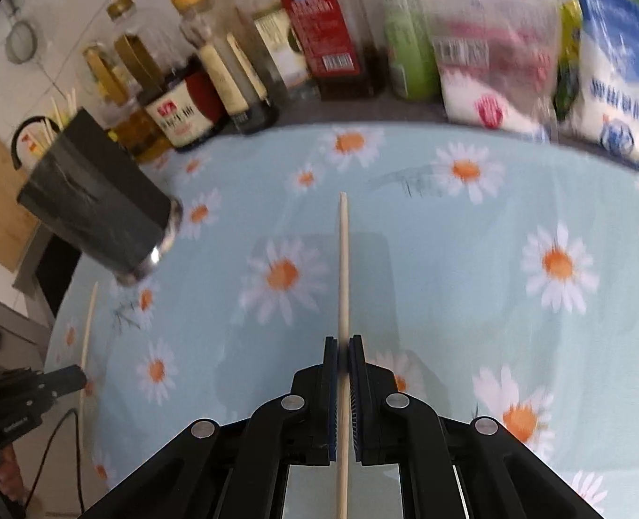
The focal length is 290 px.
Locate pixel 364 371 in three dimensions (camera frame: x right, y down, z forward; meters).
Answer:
(0.015, 0.038, 0.093)

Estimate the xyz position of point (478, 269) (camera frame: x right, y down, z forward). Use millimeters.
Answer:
(96, 5, 156)

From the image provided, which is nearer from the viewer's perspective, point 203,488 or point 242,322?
point 203,488

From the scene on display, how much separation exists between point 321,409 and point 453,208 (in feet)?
0.529

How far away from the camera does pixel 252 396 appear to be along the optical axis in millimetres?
163

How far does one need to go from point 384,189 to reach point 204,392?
0.647 feet

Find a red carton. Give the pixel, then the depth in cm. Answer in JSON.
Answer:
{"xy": [324, 32], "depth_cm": 22.1}

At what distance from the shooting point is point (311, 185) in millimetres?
237

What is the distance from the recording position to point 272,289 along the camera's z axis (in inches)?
7.81

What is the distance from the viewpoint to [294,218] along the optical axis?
0.225 m

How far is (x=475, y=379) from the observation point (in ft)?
0.417

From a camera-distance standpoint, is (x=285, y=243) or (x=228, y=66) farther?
(x=228, y=66)

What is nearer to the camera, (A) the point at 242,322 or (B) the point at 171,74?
(A) the point at 242,322

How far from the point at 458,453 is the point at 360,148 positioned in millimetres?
238

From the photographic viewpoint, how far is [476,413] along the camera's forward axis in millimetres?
118

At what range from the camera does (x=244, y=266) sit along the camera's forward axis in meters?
0.217

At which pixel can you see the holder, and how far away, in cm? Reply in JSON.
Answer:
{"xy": [98, 211], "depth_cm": 19.7}

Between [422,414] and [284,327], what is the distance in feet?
0.403

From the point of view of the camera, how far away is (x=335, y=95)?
11.64 inches
